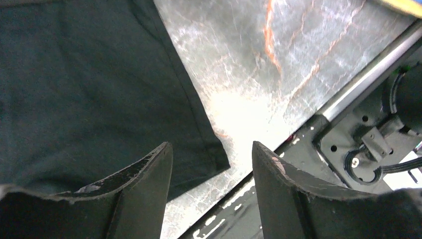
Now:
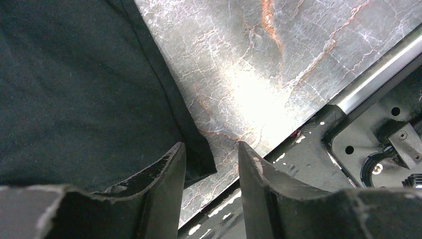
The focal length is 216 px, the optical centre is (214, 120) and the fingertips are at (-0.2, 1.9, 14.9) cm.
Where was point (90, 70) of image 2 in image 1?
[128, 83]
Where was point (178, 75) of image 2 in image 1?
[201, 89]
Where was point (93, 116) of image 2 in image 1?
[128, 121]
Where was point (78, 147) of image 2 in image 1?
[113, 147]
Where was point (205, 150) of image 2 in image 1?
[219, 150]
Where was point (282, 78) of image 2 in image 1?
[281, 92]
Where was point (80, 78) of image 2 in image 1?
[119, 89]
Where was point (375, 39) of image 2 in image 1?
[347, 65]
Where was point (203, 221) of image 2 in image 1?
[218, 212]
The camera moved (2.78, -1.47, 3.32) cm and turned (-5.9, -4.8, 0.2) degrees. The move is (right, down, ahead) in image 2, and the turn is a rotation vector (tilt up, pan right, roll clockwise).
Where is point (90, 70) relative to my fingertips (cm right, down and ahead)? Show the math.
Same point in image 1: (128, 83)
Lens distortion: small
Corrected for the turn = (128, 83) rotated by (5.9, 4.8, -0.2) degrees = (146, 61)
Parallax in x = 146 - 90 = 56 px
Pixels from centre = 146 - 214 = -68 px
Depth = (focal length × move right - pixels from centre × move ahead) / parallax = (216 × 2.78 - (-68) × 3.32) / 56 = (600.48 - (-225.76)) / 56 = 826.24 / 56 = 14.8 cm
Right of the camera = (x - centre x) × depth / focal length = (90 - 214) × 14.8 / 216 = -8.5 cm
Down from the camera = (y - centre y) × depth / focal length = (70 - 120) × 14.8 / 216 = -3.4 cm
Offset = (right, down, depth) - fingertips = (-8.5, -3.4, 14.8) - (-0.2, 1.9, 14.9) = (-8.3, -5.3, -0.1) cm
Between the fingers? no
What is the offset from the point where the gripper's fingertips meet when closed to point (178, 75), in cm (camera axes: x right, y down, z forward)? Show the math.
Same point in image 1: (201, 89)
Lens distortion: small
Corrected for the turn = (201, 89) rotated by (5.9, 4.8, -0.2) degrees = (219, 66)
Parallax in x = 219 - 178 = 41 px
Pixels from centre = 219 - 214 = 5 px
Depth = (focal length × move right - pixels from centre × move ahead) / parallax = (216 × 2.78 - 5 × 3.32) / 41 = (600.48 - 16.6) / 41 = 583.88 / 41 = 14.2 cm
Right of the camera = (x - centre x) × depth / focal length = (178 - 214) × 14.2 / 216 = -2.4 cm
Down from the camera = (y - centre y) × depth / focal length = (75 - 120) × 14.2 / 216 = -3.0 cm
Offset = (right, down, depth) - fingertips = (-2.4, -3.0, 14.2) - (-0.2, 1.9, 14.9) = (-2.2, -4.9, -0.7) cm
Between the fingers? no
